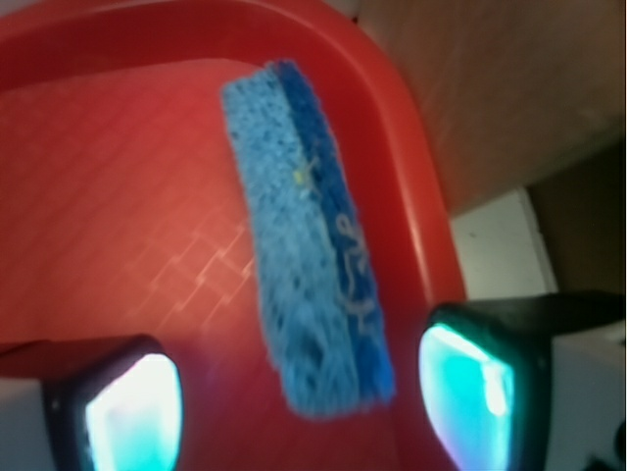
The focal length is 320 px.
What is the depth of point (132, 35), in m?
0.088
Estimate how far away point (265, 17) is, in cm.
8.6
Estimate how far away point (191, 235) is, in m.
0.085
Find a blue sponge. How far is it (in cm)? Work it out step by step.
Location: (309, 245)
Edges: (265, 68), (343, 414)
Apparent span = √((343 − 265)² + (414 − 68)²) = 355 px
Physical span ≈ 6.7 cm
Depth = focal length × physical span ÷ apparent span = 320 × 6.7 ÷ 355 = 6.0 cm
